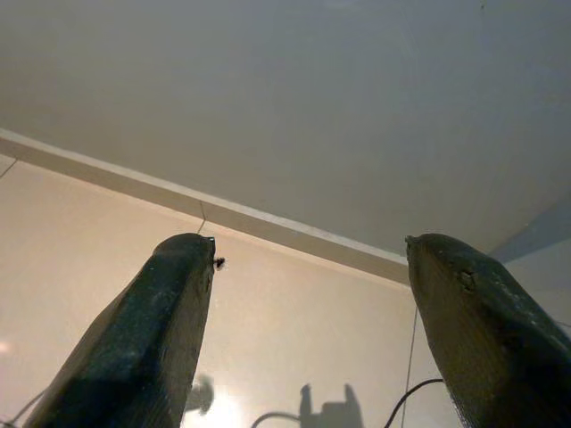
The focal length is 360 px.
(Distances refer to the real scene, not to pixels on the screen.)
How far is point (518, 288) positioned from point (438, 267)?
1.7 centimetres

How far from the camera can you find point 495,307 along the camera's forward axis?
6.4cm

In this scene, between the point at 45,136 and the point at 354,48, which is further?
the point at 45,136

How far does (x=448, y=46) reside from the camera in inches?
14.69

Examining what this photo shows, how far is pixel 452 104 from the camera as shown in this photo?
1.403 ft

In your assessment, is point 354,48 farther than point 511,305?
Yes

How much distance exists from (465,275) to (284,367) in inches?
29.38

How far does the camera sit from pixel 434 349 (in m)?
0.086

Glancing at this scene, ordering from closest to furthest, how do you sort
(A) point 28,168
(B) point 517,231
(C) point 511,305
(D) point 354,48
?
(C) point 511,305 < (D) point 354,48 < (B) point 517,231 < (A) point 28,168

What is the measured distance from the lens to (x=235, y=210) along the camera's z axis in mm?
825

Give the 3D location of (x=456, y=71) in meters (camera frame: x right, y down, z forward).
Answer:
(0.187, -0.151, 0.393)

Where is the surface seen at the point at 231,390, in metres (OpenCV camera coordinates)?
(-0.108, 0.363, 0.726)

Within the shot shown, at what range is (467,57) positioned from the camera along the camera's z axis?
376mm

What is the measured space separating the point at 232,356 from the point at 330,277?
274mm

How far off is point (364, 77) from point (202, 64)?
226mm

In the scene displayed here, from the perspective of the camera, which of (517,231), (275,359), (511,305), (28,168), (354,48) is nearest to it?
(511,305)

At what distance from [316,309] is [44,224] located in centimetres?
68.6

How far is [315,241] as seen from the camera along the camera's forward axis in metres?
0.816

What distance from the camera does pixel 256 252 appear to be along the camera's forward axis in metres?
0.860

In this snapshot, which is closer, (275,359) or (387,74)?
(387,74)

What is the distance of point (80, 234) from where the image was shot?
86.4 centimetres

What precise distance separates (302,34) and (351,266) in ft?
1.834

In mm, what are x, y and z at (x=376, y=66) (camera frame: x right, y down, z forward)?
(105, -167, 418)
